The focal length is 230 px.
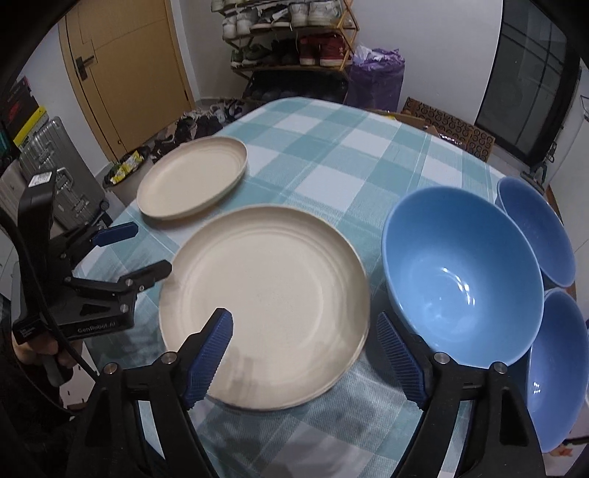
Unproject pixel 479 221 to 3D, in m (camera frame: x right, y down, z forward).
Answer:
(0.178, -0.034, 0.179)

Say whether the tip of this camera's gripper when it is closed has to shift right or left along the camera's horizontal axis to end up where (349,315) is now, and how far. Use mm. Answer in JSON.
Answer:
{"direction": "right", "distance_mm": 37}

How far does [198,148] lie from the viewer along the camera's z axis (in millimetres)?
353

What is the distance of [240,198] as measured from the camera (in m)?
0.294

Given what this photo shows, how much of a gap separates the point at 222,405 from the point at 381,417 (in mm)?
144

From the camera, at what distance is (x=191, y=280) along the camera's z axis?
0.710 ft

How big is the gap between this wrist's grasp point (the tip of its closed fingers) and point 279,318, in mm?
78

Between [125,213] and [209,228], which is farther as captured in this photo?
[125,213]

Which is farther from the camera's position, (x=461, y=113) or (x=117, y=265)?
(x=461, y=113)

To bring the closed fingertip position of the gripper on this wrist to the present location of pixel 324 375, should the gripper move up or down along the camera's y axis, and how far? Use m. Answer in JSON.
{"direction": "down", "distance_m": 0.060}

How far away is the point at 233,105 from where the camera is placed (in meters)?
1.216

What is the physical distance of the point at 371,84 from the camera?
65.2 centimetres

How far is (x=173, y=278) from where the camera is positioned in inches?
7.95

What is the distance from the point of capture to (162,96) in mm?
1239

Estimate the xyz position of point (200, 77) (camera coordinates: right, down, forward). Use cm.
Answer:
(-91.1, -154.8, 135.5)

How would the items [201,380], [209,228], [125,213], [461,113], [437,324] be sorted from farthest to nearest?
[461,113] > [125,213] > [209,228] > [437,324] > [201,380]

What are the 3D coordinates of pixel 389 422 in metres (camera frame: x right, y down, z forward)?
(0.076, 0.151, 0.151)

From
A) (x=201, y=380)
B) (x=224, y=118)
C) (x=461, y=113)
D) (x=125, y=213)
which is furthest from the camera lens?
(x=224, y=118)

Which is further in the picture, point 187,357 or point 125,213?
point 125,213

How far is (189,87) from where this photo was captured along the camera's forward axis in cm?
139.7

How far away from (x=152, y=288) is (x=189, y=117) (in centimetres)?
164.7

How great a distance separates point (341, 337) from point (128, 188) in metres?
0.945

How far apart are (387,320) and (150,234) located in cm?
31.8

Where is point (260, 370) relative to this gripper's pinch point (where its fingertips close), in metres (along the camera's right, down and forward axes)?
(-0.040, 0.064, 0.045)

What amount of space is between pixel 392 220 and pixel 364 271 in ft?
0.179

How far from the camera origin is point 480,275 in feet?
0.615

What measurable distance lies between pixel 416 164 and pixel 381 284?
242mm
